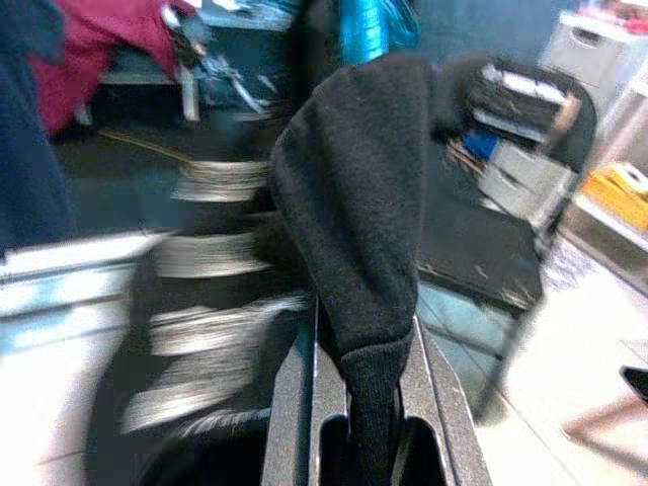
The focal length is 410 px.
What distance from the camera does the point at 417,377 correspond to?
0.073 m

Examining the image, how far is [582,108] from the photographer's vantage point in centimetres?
88.8

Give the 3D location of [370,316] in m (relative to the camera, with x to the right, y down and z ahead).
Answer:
(0.008, 0.014, 0.077)

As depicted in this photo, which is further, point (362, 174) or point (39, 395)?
point (39, 395)

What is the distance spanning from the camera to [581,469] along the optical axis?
91.1 centimetres

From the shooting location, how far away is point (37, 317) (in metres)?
0.983

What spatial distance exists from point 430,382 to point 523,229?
101.0 centimetres

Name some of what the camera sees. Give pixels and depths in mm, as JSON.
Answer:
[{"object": "black cloth garment", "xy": [354, 243], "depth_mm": 81}]

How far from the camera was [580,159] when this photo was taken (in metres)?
0.920

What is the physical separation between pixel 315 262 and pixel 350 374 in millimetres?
23

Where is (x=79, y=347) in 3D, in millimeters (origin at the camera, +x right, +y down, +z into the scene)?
(-575, 246, 948)

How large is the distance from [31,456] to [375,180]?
39.08 inches

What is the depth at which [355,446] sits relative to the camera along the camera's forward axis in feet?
0.237

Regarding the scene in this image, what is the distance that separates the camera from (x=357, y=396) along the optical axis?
2.86 inches

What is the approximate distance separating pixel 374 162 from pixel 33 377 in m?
1.063

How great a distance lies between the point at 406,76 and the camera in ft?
0.281

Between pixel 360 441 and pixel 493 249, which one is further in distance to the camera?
pixel 493 249
